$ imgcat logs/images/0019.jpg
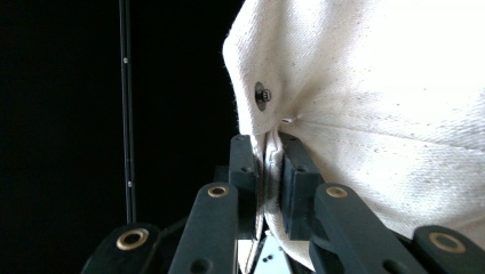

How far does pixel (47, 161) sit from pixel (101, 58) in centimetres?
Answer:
45.7
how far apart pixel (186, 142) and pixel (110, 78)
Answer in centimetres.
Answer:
41.4
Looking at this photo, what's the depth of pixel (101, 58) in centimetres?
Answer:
99.4
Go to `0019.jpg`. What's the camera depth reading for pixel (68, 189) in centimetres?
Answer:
100.6
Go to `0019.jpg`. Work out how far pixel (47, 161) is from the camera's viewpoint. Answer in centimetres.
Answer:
96.6
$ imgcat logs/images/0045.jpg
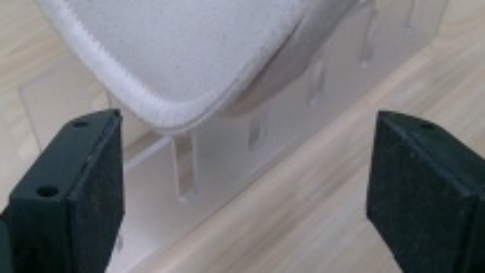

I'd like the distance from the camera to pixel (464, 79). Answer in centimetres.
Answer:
29.8
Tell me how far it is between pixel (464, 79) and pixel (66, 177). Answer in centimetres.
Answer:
27.0
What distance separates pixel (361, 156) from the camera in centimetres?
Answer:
26.2
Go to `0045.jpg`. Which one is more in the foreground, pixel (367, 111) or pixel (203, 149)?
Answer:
pixel (203, 149)
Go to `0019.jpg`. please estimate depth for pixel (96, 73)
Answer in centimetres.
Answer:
99.3
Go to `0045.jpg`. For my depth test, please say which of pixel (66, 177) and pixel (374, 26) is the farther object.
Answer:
pixel (374, 26)
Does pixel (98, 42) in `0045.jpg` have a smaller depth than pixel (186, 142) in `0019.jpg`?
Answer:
Yep.
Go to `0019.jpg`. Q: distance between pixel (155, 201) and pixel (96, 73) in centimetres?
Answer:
60.5
